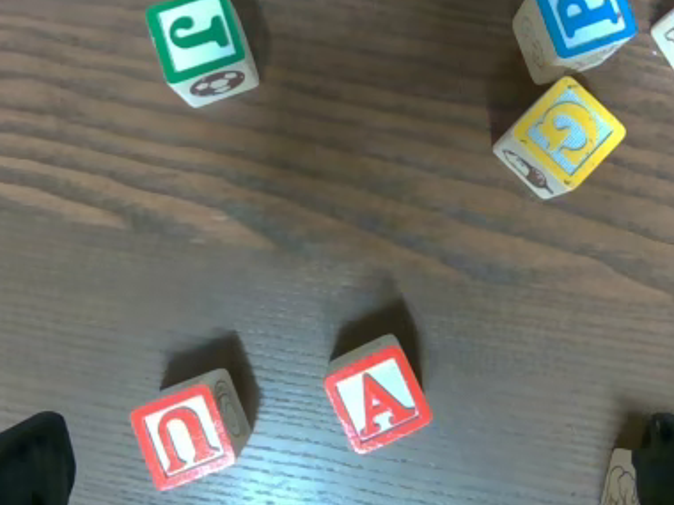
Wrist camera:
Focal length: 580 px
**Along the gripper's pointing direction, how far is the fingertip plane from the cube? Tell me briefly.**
3.3 inches in the pointing direction.

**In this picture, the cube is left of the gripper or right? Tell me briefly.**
Confirmed: right.

